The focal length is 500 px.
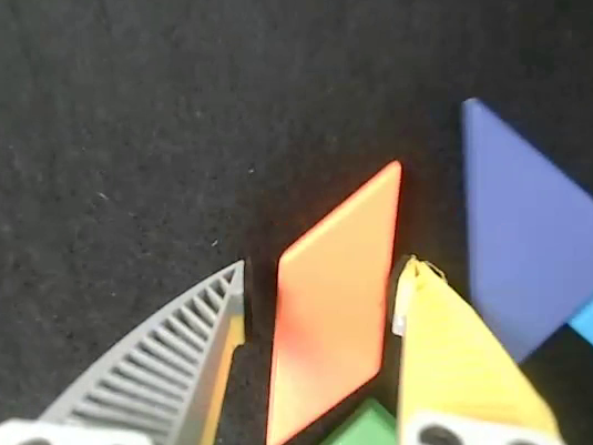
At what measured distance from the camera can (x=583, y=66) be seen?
0.106 metres

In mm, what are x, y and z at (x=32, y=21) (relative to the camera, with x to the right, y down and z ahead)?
(-62, -47, 114)

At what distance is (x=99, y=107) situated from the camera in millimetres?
115

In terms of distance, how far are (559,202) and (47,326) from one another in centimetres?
12.2

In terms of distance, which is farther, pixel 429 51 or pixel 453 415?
pixel 429 51

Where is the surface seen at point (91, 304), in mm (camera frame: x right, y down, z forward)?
(-49, 20, 121)

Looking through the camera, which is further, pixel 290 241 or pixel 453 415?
pixel 290 241

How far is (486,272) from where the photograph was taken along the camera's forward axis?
0.116 meters

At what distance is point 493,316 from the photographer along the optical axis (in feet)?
0.388

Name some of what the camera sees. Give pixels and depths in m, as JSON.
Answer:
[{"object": "purple triangle", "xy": [533, 230], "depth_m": 0.113}]

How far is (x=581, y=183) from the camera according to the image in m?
0.112

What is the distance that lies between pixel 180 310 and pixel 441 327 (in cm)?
5.3

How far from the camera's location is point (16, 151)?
4.66 inches

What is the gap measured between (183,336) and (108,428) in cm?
2.4

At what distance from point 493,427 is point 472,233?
4.9cm

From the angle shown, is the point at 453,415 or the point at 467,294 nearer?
the point at 453,415

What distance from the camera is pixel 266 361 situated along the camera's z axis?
0.419 ft

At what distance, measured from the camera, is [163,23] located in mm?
111
